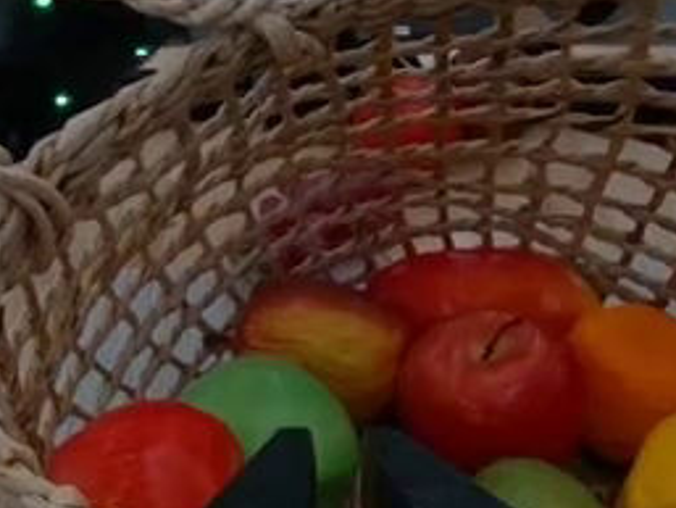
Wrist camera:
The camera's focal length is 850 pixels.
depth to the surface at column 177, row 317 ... 348 mm
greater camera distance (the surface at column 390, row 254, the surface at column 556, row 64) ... the surface at column 390, row 254
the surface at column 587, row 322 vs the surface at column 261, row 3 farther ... the surface at column 587, row 322
